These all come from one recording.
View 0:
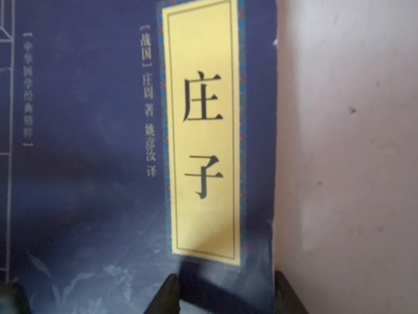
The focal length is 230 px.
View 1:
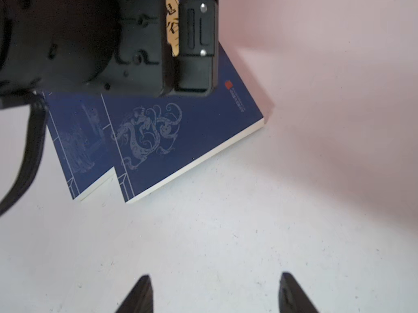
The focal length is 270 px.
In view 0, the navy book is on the left.
